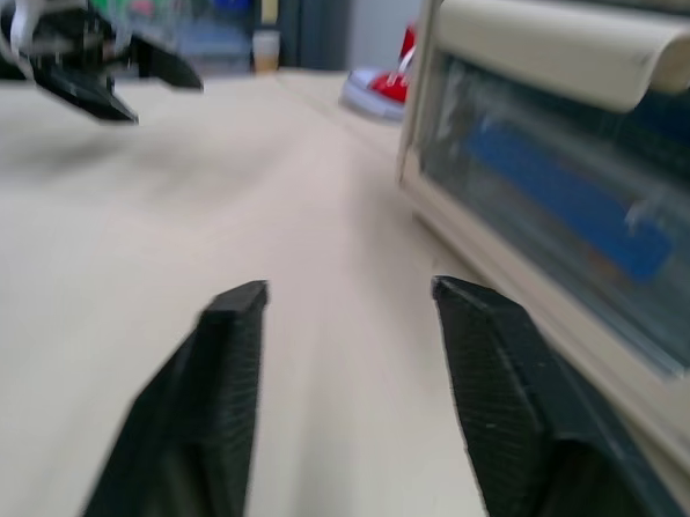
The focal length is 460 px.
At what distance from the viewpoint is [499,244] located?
26.9cm

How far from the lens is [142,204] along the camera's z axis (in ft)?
1.191

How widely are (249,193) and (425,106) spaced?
16.2cm

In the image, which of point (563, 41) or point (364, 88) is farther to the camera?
point (364, 88)

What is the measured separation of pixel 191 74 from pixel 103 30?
0.073 metres

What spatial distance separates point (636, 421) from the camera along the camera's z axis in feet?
0.629

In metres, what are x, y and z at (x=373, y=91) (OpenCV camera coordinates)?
(0.037, -0.219, 0.595)

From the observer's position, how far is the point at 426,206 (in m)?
0.332

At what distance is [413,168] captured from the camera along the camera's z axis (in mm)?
351

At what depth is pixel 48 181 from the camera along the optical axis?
38.0 cm

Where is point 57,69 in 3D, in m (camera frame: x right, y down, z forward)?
(-0.209, -0.138, 0.322)

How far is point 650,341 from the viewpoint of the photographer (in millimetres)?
205

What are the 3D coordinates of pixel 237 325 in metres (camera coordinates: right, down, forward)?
(-0.017, 0.011, 0.072)

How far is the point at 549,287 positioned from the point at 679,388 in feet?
0.231

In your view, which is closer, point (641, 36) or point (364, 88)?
point (641, 36)

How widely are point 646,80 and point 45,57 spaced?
36.6 centimetres

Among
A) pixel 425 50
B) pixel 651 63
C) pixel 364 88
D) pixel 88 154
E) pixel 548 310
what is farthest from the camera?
pixel 364 88

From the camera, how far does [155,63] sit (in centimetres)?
38.0

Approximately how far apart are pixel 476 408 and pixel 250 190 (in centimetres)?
34.9

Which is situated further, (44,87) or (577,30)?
(44,87)

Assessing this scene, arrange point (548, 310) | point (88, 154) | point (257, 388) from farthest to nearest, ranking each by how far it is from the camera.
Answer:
point (88, 154), point (548, 310), point (257, 388)

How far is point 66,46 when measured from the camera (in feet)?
1.069

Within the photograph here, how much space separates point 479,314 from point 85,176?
413 millimetres
